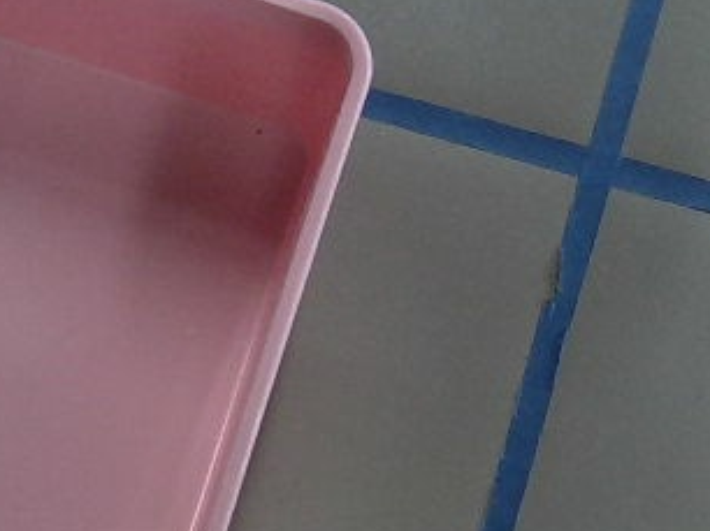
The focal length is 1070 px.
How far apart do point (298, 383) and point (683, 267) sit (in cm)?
12.7

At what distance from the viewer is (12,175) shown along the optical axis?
33.7 centimetres

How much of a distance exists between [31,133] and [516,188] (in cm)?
15.6

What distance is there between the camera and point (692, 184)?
351mm

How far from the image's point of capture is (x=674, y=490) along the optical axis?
0.34 metres

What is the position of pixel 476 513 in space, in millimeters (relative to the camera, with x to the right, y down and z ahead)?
(38, 78, 341)

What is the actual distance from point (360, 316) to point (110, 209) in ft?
0.28

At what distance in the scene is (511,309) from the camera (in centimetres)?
34.6

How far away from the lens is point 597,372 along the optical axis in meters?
0.35

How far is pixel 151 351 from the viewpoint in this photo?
337mm

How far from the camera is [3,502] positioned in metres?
0.33

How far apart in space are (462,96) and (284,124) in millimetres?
59

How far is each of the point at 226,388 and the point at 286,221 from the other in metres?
0.06

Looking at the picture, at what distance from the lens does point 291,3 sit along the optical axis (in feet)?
0.81

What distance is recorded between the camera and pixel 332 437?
0.34 metres

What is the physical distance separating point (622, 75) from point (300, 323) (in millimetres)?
130

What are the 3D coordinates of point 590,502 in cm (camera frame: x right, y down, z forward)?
(7.4, 7.5, 34.3)

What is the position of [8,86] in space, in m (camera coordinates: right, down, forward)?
(-0.112, -0.058, 0.338)
